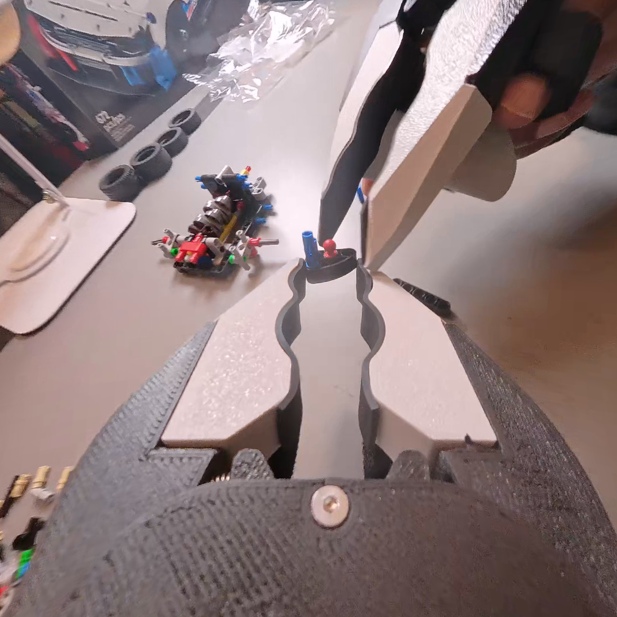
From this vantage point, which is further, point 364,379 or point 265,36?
point 265,36

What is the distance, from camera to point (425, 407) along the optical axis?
70 mm

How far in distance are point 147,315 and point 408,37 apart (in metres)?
0.258

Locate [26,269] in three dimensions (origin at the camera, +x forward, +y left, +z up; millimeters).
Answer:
(367, 305, 44)

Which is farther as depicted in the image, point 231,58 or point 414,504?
point 231,58

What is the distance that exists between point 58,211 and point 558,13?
51.0cm

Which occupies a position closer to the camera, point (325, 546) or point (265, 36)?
point (325, 546)

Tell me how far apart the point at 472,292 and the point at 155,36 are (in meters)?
0.555

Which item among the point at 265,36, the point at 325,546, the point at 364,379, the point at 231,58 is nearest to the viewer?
the point at 325,546

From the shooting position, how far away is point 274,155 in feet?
1.062

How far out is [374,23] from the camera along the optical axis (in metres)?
0.142

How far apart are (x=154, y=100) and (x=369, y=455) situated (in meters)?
0.566

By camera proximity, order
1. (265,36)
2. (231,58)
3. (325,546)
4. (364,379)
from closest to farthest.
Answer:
(325,546)
(364,379)
(265,36)
(231,58)

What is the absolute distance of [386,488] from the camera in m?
0.053

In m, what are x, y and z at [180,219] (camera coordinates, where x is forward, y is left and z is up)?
(0.326, 0.128, 0.092)

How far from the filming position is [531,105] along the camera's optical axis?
100mm

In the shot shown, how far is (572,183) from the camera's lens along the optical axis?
18.6 cm

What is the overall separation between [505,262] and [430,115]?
121mm

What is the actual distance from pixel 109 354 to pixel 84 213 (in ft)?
0.758

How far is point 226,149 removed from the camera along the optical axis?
36.5 cm

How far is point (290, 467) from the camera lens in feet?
0.558

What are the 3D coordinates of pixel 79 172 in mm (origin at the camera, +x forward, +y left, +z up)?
(483, 336, 203)

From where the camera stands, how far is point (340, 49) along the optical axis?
15.53 inches
